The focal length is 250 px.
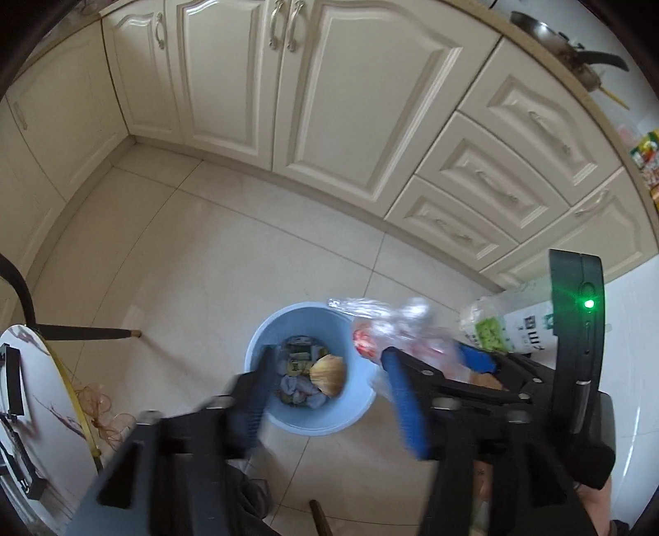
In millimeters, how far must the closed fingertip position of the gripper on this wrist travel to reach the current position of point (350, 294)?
668

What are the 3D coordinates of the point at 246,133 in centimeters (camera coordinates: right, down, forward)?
(-26.2, -45.2, 68.7)

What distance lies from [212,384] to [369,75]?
2.775ft

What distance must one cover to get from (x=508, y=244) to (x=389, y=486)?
825mm

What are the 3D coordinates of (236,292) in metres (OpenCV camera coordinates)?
(-0.272, 0.036, 0.723)

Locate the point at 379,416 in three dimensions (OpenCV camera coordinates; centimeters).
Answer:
(14.0, 39.4, 67.7)

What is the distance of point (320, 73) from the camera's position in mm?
452

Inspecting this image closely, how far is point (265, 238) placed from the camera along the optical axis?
800 millimetres

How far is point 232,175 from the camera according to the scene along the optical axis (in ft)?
2.83

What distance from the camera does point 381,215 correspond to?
0.81 metres

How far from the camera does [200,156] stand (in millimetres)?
840

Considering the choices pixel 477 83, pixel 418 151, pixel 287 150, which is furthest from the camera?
pixel 287 150

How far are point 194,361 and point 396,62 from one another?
873mm

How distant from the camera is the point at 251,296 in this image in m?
0.73

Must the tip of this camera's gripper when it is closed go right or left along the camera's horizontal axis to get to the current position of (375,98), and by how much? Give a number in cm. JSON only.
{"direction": "right", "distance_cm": 9.8}

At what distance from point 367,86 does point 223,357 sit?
30.03 inches

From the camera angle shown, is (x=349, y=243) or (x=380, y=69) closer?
(x=380, y=69)

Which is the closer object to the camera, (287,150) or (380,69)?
(380,69)

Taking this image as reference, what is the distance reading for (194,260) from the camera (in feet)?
2.39

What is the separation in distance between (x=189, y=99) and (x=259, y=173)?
1.251ft

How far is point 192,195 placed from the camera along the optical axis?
80.2cm

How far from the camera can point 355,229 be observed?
879mm

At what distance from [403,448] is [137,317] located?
894 mm

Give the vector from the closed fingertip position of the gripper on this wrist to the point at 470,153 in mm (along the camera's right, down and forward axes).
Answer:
(330, -333, 371)

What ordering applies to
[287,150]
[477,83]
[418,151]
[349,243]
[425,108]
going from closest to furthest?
[477,83], [425,108], [418,151], [287,150], [349,243]

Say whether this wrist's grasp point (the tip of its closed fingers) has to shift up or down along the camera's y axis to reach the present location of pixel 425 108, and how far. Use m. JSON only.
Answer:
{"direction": "up", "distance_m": 0.408}

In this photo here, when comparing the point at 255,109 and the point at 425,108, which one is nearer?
the point at 425,108
